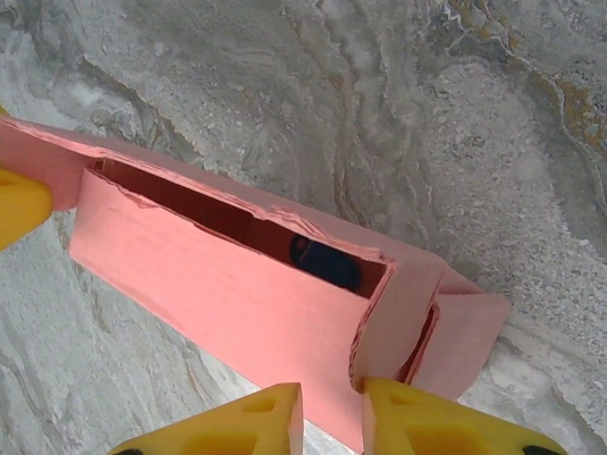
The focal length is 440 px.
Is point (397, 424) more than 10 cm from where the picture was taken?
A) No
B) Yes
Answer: A)
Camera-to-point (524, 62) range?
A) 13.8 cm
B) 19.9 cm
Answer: B)
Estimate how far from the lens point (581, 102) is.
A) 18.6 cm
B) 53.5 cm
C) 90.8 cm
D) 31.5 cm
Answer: A)
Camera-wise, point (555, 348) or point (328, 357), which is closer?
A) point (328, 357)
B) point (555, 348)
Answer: A)
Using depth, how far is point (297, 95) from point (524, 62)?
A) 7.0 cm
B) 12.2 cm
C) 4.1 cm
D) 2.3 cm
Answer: B)
